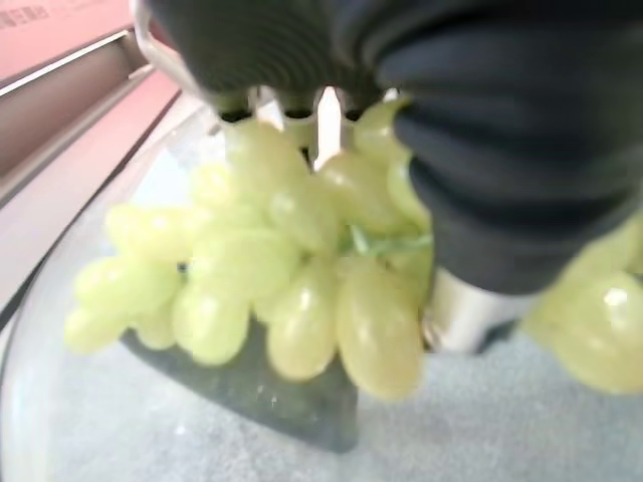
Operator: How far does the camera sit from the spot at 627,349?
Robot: 7.8cm
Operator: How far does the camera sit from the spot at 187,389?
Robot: 13.2cm
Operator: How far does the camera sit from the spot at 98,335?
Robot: 10.8cm
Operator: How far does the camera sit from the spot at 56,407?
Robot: 13.4cm
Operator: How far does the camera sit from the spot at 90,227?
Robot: 20.7cm
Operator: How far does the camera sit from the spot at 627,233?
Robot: 7.6cm
